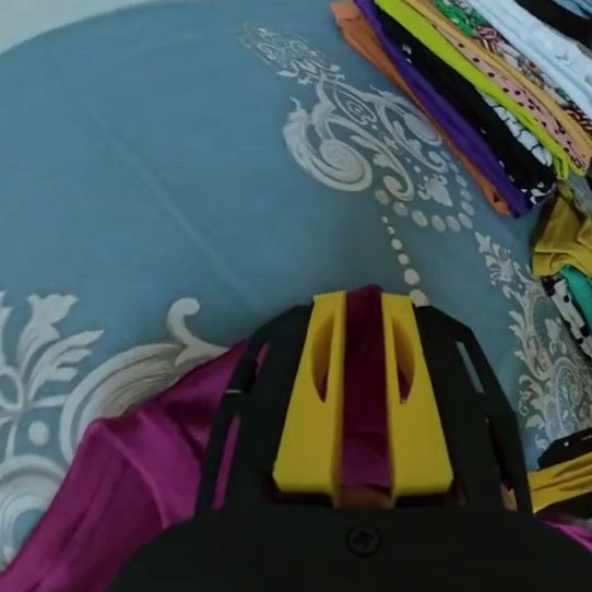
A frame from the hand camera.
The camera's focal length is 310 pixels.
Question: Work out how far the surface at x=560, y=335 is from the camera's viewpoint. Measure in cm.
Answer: 43.8 cm.

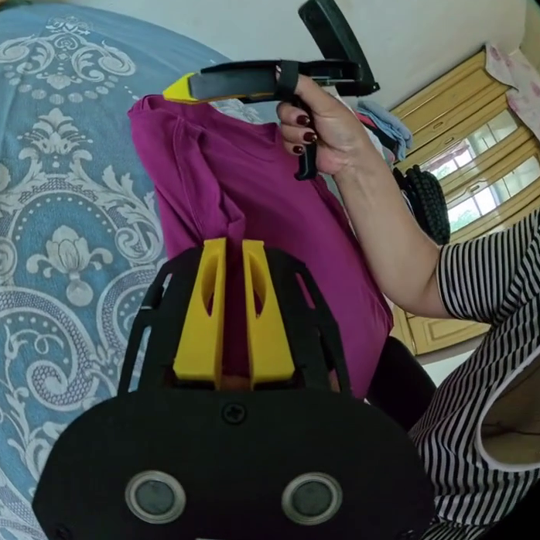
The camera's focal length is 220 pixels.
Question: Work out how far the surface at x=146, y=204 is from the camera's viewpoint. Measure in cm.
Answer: 29.9 cm.

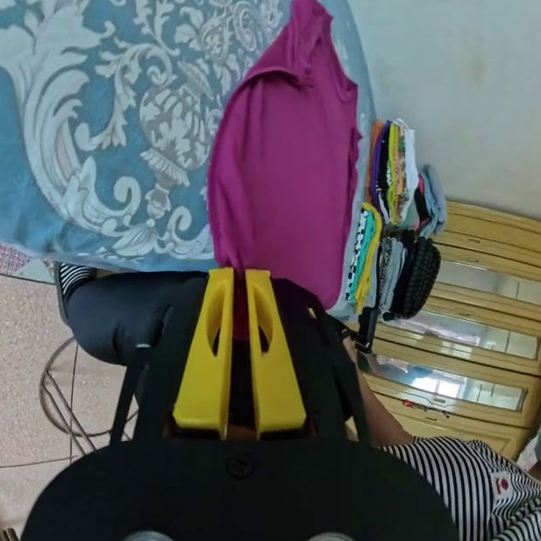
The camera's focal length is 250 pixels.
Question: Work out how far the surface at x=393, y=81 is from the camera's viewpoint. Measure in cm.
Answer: 145.9 cm.

